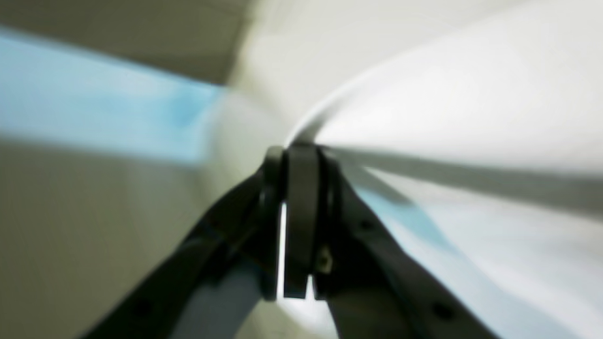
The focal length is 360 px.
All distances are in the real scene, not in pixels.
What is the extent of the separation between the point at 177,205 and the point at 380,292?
401 mm

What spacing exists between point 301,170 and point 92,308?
0.301 m

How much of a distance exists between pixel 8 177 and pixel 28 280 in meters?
0.130

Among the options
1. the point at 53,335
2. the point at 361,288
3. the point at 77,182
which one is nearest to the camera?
the point at 361,288

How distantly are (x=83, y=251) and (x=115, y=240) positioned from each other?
32 millimetres

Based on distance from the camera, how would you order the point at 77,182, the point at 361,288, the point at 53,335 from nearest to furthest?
the point at 361,288 < the point at 53,335 < the point at 77,182

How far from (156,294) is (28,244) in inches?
13.67

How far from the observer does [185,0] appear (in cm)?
37.7

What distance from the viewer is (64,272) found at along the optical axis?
31.9 cm

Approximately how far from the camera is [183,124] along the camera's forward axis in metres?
0.537

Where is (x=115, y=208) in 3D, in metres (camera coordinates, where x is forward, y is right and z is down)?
(0.394, -0.209, 0.045)

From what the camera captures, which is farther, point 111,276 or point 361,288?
point 111,276

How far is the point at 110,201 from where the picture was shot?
400 millimetres

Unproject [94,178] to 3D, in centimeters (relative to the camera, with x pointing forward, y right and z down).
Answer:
(41.3, -24.2, 1.2)

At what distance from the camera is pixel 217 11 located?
1.289ft

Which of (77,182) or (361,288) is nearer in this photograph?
(361,288)

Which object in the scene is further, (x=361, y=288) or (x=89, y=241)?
(x=89, y=241)

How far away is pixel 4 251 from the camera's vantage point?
31.0cm

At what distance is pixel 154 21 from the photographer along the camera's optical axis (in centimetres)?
38.2

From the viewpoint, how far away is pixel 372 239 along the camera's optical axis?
0.083 metres

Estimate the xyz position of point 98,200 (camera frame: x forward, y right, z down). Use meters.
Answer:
(0.394, -0.227, 0.035)

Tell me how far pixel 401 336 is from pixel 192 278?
42 mm

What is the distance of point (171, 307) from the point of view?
0.062m
